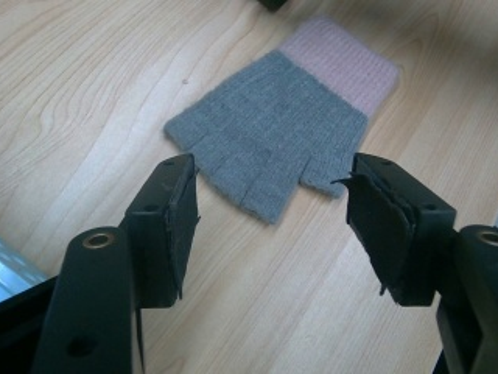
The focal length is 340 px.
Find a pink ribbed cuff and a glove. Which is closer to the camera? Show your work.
Pink ribbed cuff: pixel (324, 50), depth ≈ 26.2 cm
Glove: pixel (271, 130), depth ≈ 23.1 cm
Compare the depths: 23.1 < 26.2
Closer: glove
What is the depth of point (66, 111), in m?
0.212
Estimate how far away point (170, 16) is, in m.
0.249
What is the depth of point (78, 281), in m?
0.063
